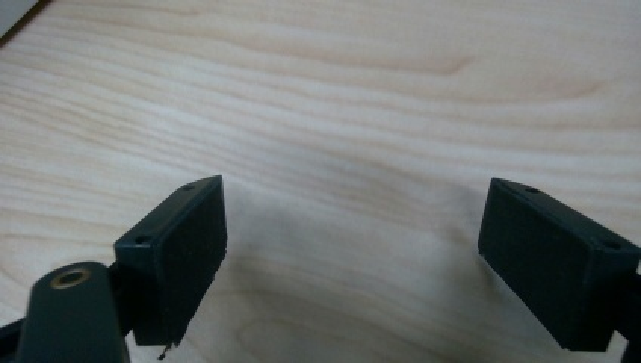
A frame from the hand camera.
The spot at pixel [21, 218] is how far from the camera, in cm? 12.0 cm
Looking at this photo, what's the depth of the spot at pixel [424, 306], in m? 0.101 m
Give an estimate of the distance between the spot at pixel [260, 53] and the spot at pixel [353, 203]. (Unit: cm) 8.4 cm
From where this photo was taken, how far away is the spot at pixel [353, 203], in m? 0.116 m
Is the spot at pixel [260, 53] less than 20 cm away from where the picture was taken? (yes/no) yes
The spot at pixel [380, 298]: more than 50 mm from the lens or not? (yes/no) yes
